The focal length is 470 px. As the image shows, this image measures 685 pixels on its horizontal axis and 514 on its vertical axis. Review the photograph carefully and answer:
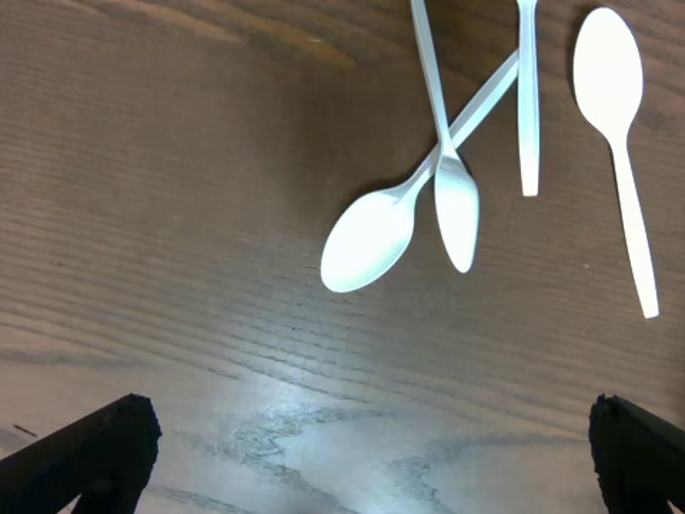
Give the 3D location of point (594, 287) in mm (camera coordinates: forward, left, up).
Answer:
(251, -141, -17)

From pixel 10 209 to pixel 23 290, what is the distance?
0.044 metres

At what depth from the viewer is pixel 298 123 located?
0.251 m

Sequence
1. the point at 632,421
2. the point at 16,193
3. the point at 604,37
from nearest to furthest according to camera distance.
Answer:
1. the point at 632,421
2. the point at 604,37
3. the point at 16,193

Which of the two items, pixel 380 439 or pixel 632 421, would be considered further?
pixel 380 439

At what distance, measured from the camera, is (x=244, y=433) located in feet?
0.857

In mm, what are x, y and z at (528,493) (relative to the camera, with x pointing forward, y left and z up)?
(259, -107, -136)

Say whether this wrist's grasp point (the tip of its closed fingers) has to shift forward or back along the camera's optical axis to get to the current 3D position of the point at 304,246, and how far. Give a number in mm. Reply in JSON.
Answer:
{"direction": "forward", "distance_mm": 159}

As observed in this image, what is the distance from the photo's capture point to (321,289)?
25.5cm

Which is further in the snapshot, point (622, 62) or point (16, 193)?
point (16, 193)

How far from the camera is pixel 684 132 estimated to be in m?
0.245

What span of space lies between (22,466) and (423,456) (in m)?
0.229

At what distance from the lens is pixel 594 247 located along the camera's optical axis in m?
0.250

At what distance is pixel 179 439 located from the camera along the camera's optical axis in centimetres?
26.2

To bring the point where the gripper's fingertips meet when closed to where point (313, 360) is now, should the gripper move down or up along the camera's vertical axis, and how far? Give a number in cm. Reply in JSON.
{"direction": "down", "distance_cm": 2.3}

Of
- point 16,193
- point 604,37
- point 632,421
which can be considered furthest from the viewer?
point 16,193

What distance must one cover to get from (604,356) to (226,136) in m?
0.243

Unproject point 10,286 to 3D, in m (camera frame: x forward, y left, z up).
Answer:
(0.260, 0.180, -0.016)

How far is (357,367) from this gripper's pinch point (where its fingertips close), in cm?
16.5

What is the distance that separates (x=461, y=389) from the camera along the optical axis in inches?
10.10

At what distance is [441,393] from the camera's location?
0.257 m

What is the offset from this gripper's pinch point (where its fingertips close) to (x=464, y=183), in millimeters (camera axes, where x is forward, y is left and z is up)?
(134, -57, 71)

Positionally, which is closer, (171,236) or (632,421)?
(632,421)

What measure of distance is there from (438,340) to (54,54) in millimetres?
257

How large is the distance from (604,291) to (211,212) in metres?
0.222

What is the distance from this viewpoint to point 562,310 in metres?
0.253

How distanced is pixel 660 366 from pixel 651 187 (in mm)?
102
